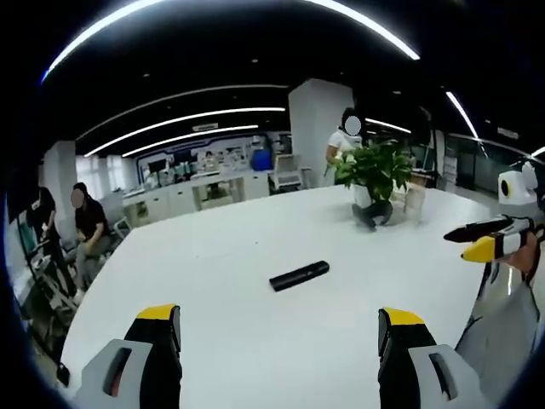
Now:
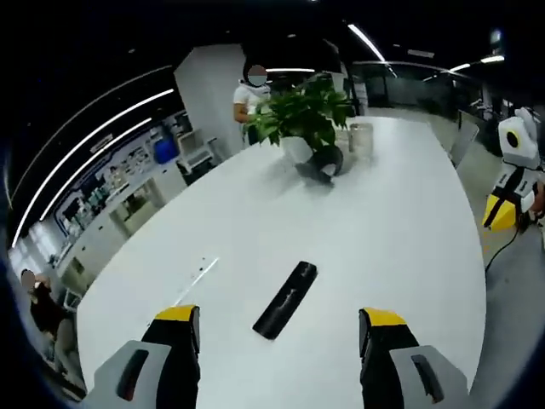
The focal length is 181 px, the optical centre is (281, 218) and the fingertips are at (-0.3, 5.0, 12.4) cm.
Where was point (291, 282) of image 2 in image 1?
[310, 268]
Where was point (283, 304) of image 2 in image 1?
[296, 277]
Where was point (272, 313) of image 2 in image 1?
[287, 279]
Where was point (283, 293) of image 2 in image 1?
[301, 271]
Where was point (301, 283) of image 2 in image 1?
[315, 270]
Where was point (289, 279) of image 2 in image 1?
[309, 266]
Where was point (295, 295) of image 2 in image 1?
[308, 275]
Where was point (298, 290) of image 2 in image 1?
[313, 274]
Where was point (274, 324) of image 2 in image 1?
[284, 284]
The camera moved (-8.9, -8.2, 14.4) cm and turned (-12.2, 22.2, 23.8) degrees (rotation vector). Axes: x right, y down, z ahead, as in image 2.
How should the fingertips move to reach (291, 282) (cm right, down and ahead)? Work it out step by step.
Same point in image 1: (310, 268)
Lens distortion: small
Without the rotation = (310, 268) rotated by (12.2, -22.2, -23.8) degrees = (250, 228)
Parallax in y = 228 - 282 = -54 px
Pixels from centre = 228 - 218 = 10 px
Depth = (focal length · move down - pixels from centre · move ahead) / parallax = (181 · (-8.2) - 10 · 14.4) / (-54) = (-1484.2 - 144) / (-54) = -1628.2 / (-54) = 30.2 cm
Right of the camera ≈ 1.7 cm
Down from the camera ≈ 11.2 cm
Offset = (right, down, depth) - fingertips = (1.7, 11.2, 30.2) - (-0.3, 5.0, 12.4) = (2.0, 6.2, 17.8) cm
Would the fingertips close on that exact spot? no
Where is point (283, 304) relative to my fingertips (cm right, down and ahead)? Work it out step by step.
Same point in image 1: (296, 277)
Lens distortion: too large to triangulate
Estimated depth ≈ 26.3 cm
Right of the camera ≈ 0.2 cm
Down from the camera ≈ 13.7 cm
Offset = (right, down, depth) - fingertips = (0.2, 13.7, 26.3) - (-0.3, 5.0, 12.4) = (0.5, 8.7, 13.9) cm
Would the fingertips close on that exact spot? no
